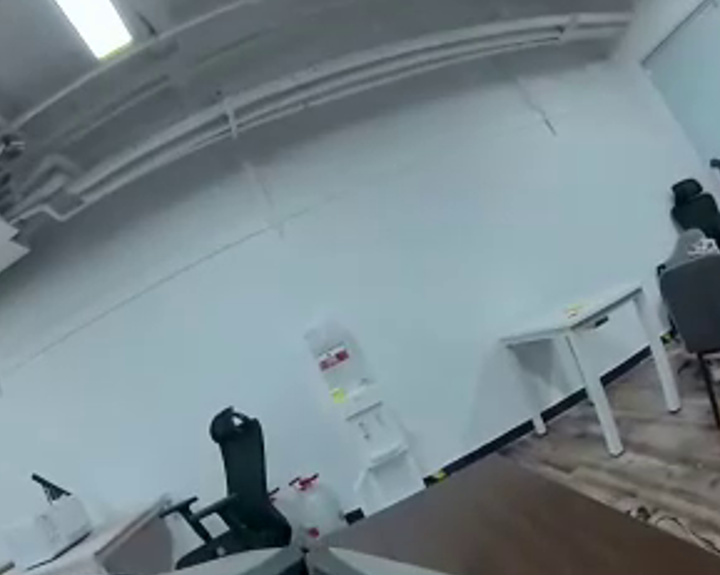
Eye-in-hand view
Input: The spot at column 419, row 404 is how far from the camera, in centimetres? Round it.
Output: around 235 centimetres
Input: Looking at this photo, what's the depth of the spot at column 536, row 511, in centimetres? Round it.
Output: around 43 centimetres
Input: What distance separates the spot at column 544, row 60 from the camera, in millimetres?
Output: around 3138 millimetres
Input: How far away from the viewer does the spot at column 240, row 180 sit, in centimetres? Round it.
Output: around 262 centimetres
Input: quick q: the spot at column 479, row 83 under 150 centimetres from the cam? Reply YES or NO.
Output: NO
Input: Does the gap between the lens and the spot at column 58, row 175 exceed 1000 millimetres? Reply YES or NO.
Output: YES
